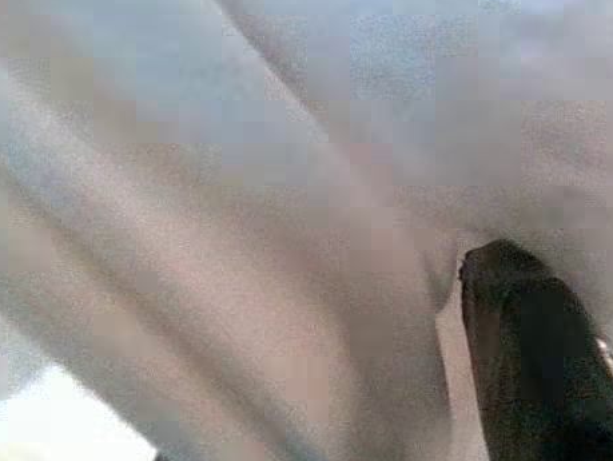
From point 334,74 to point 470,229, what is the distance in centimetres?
3.0

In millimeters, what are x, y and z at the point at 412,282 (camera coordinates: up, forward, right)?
(-8, 83, 16)

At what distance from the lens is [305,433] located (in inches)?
2.57

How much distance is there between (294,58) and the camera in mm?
71

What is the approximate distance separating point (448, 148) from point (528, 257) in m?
0.019

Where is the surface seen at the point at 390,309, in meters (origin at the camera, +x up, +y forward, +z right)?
(-0.012, 0.082, 0.013)

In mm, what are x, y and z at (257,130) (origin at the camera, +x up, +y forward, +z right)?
(13, 72, -6)

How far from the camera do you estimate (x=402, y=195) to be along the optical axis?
0.080 meters

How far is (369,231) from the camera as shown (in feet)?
0.262

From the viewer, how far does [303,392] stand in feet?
0.223

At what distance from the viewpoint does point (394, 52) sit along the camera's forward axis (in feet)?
0.227

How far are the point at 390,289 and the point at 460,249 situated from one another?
12 millimetres

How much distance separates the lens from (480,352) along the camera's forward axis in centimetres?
7.4

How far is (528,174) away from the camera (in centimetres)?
7.4

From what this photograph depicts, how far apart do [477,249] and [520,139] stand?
0.052ft

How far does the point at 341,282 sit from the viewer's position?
79mm

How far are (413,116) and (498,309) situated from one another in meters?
0.028
